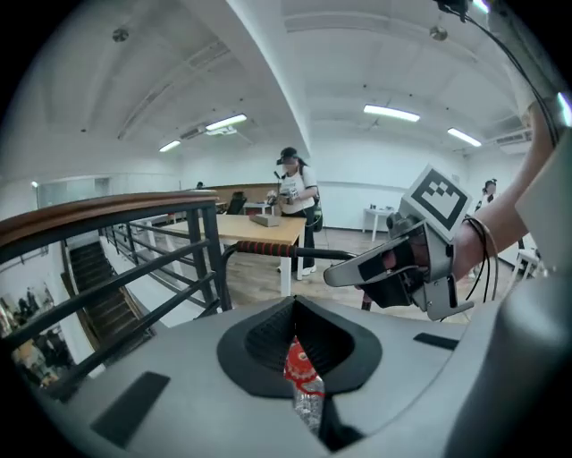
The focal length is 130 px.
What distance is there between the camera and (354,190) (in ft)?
12.589

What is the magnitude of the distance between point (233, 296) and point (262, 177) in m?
3.970

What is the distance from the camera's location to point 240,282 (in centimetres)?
152.3

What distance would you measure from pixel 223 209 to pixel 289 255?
484.9 centimetres

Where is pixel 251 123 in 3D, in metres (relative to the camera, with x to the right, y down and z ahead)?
(-1.160, -3.135, 3.359)

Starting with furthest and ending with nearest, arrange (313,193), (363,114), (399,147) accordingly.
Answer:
(399,147) → (363,114) → (313,193)

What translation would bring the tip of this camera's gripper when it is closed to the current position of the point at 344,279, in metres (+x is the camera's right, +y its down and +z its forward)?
(0.055, 0.005, 0.038)

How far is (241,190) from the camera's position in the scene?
467.3cm

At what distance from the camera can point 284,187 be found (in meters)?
1.425

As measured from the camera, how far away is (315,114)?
3087 millimetres

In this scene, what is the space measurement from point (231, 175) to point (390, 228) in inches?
210.64

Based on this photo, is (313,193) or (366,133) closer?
(313,193)

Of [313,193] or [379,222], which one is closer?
[313,193]

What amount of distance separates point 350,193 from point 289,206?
3134 millimetres

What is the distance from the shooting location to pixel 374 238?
3149 millimetres

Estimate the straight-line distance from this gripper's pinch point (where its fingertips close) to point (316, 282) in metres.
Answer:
1.590

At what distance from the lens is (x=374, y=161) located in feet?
11.194

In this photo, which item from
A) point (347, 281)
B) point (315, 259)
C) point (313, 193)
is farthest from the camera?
point (315, 259)

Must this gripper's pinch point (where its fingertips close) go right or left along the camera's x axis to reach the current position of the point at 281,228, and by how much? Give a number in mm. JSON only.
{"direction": "left", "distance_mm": 79}

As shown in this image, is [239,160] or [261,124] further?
[239,160]

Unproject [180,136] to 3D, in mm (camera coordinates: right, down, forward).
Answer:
(-3186, -2710, 2851)

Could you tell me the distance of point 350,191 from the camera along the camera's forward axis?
387.3 cm

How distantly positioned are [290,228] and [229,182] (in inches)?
183.59

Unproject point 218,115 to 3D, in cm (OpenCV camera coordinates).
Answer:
(-200.0, -315.5, 285.6)

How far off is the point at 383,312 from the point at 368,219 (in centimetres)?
348.6

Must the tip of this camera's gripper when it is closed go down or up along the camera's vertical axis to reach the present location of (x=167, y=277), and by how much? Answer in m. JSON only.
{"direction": "down", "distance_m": 0.520}

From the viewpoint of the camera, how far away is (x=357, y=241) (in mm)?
3139
